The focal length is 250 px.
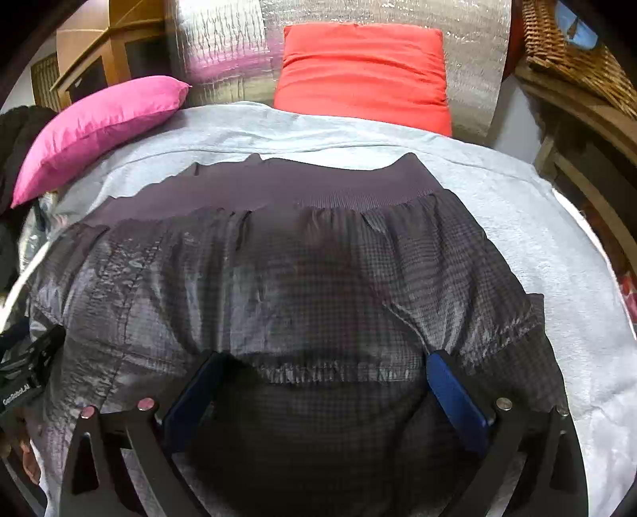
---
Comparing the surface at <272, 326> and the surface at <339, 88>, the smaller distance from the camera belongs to the surface at <272, 326>.
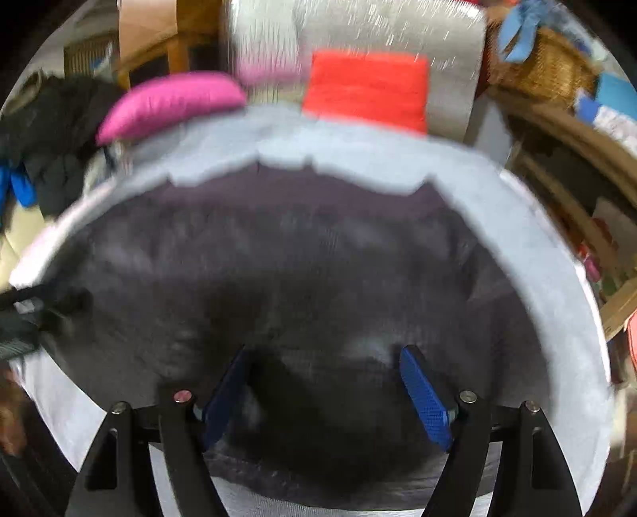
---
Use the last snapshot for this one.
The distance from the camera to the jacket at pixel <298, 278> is 16.2 centimeters.
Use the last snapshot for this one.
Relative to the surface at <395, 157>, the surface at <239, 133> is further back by 6.1 centimeters.
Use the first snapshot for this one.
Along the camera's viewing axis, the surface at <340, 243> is 13.1 centimeters out.
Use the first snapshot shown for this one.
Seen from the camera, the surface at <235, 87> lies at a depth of 51.9 centimeters.
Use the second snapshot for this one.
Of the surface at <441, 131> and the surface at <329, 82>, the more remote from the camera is the surface at <441, 131>.
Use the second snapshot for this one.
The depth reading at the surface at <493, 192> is 36.0 centimeters.
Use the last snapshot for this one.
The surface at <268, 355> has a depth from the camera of 12.5 centimeters.
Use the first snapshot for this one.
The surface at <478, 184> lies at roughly 24.4 centimeters from the camera.
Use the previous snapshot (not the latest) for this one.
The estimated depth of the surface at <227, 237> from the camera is 13.2 centimeters.
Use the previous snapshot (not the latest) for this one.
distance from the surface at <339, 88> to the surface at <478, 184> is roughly 29.6 centimeters
